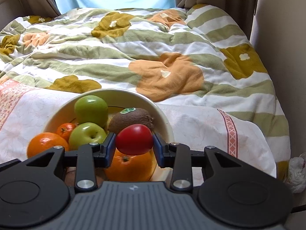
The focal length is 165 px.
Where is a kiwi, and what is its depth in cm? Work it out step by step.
Pixel: (131, 117)
Endpoints: (109, 122), (152, 117)
Apparent size = sqrt((152 - 109)**2 + (122 - 117)**2) = 43 px
Real size ~ 6.1 cm
Depth = focal length * real size / apparent size = 165 * 6.1 / 43 = 23.4 cm
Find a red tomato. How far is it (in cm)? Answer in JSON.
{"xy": [134, 142], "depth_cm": 12.9}
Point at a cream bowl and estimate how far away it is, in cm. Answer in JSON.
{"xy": [165, 121], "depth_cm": 21.8}
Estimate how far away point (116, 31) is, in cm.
80.0
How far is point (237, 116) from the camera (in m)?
0.410
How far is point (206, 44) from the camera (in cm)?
62.9
